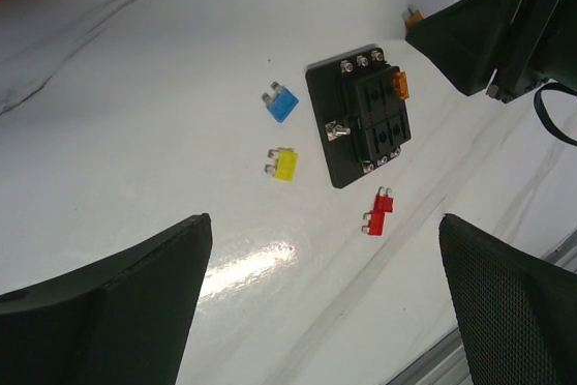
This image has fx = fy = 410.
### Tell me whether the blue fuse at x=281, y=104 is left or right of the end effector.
left

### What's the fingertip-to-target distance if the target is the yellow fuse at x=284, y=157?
roughly 11.2 centimetres

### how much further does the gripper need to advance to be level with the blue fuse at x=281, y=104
roughly 11.0 centimetres

